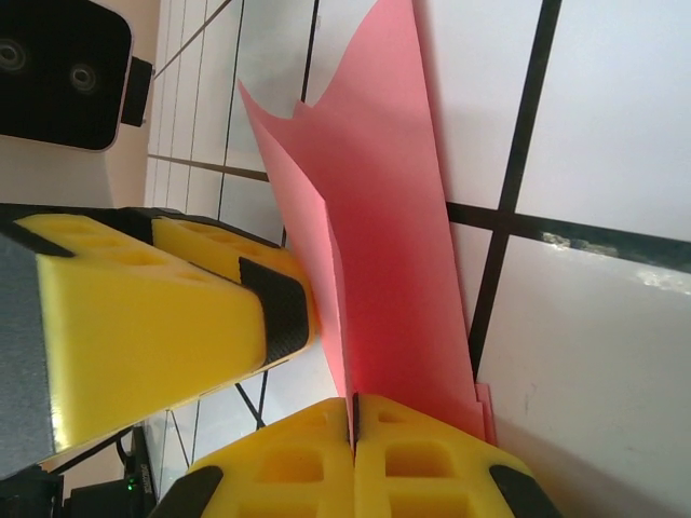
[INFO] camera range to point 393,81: 0.105m
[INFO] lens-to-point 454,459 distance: 0.066m
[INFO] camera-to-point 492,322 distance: 0.080m
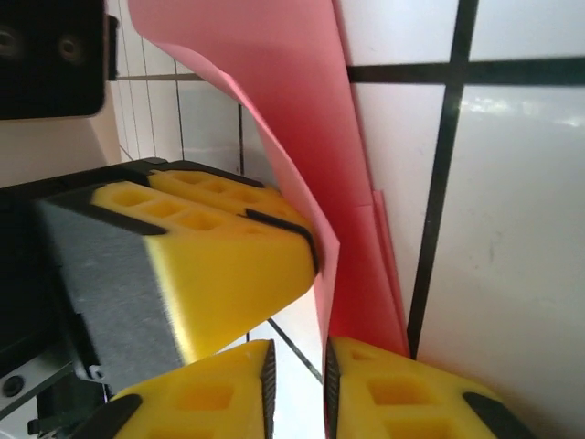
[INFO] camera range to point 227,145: 0.168m
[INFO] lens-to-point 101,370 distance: 0.109m
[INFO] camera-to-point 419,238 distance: 0.079m
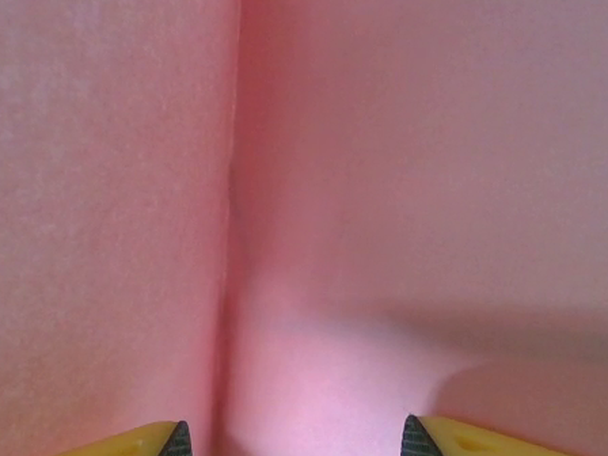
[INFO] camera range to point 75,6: 0.069m
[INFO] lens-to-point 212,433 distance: 0.129m
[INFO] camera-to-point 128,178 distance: 0.085m
